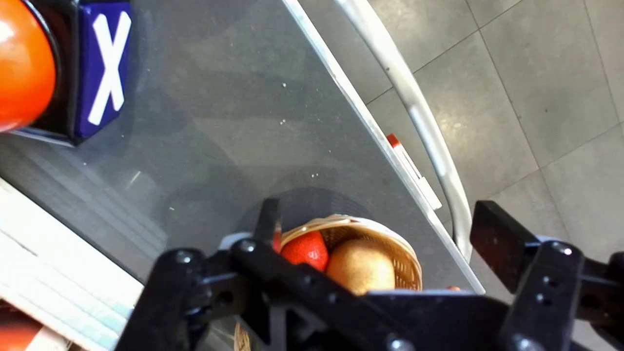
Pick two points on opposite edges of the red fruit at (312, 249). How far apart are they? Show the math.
Real size ≈ 3.9 cm
Edges: (287, 243), (328, 253)
Apparent size = √((328 - 287)² + (253 - 243)²) = 42 px
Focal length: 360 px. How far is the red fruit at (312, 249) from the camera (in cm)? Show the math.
Depth = focal length × real size / apparent size = 360 × 3.9 / 42 = 33.4 cm
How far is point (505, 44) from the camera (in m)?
1.15
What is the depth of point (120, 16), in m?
0.23
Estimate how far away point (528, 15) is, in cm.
111.0
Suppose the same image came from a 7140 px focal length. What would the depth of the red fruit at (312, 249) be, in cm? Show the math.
Depth = focal length × real size / apparent size = 7140 × 3.9 / 42 = 663.0 cm
